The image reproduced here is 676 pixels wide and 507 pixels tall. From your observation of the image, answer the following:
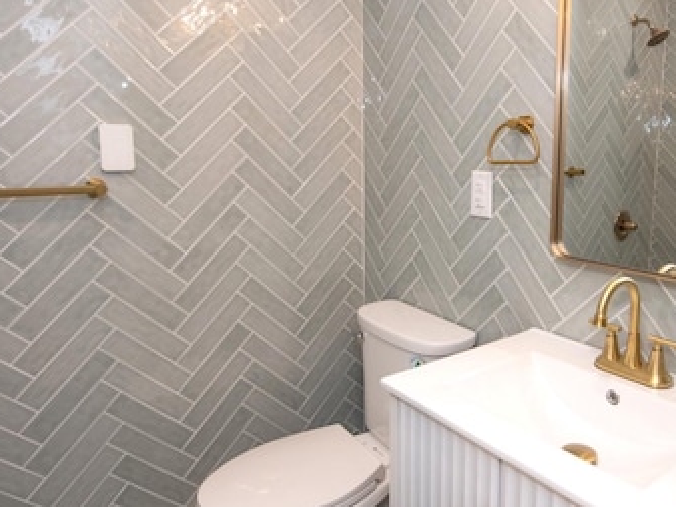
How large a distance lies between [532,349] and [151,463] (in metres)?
1.19

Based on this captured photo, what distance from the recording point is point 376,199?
1920 millimetres

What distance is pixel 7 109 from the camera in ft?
4.74

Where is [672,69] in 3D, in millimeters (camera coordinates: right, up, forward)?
(689, 380, 1038)

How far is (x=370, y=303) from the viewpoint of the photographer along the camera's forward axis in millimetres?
1895

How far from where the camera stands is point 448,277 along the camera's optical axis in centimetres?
165

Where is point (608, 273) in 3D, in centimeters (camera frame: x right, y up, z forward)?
(62, -4, 119)

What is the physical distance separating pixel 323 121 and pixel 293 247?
1.43ft

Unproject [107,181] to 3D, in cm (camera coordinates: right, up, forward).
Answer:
(-61, 20, 158)

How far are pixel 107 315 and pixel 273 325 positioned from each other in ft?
1.62

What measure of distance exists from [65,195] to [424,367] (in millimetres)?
1021

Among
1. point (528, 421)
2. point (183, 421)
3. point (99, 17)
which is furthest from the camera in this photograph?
point (183, 421)

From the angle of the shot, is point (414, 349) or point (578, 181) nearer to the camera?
point (578, 181)

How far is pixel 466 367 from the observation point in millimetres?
1200

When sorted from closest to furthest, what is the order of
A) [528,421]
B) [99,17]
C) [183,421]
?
[528,421]
[99,17]
[183,421]

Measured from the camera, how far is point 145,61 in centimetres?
157

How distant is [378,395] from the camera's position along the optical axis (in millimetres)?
1717

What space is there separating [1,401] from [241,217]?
0.77 metres

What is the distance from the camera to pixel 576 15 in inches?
46.5

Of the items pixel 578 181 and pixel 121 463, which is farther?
pixel 121 463

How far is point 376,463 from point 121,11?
1375 mm

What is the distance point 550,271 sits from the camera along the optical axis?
133 cm
